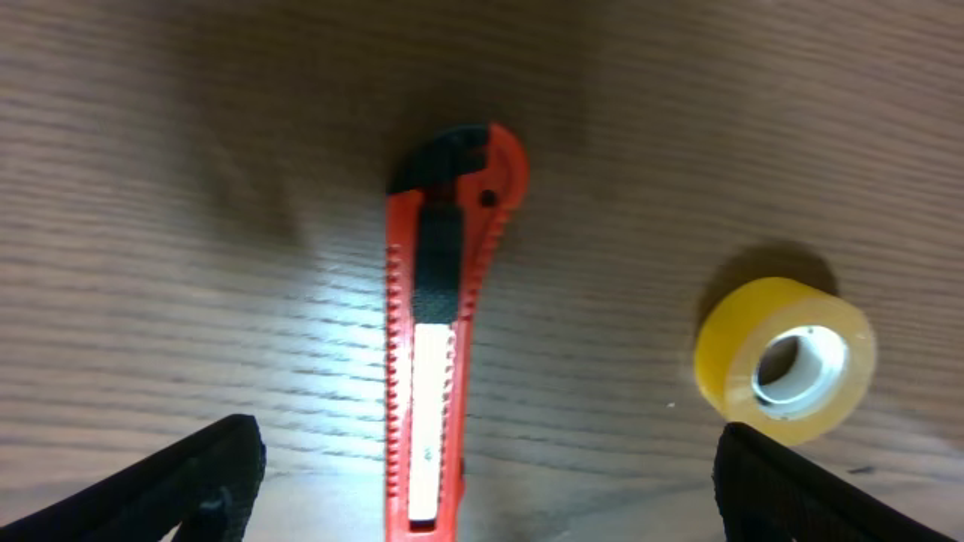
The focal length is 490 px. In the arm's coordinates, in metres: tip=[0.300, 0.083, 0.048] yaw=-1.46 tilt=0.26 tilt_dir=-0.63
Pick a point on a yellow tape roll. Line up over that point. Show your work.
Yellow tape roll: at (794, 407)
Going straight down, the gripper lands at: (453, 343)
Error right in the picture ≈ 0.115 m
Error up in the picture ≈ -0.030 m
Picture right, in the arm's axes = (cos(yaw), sin(yaw)) = (cos(-1.46), sin(-1.46)) = (0.111, -0.994)
Picture up, in the arm's axes = (-sin(yaw), cos(yaw)) = (0.994, 0.111)
Move = error right × picture right + error up × picture up = 0.115 × (0.111, -0.994) + (-0.030) × (0.994, 0.111) = (-0.017, -0.118) m
New position = tip + move = (0.300, 0.083) + (-0.017, -0.118) = (0.283, -0.035) m
Length of the move = √((-0.017)² + (-0.118)²) = 0.119 m
Already lined up (within 0.02 m)? 0.119 ≥ 0.02, so no
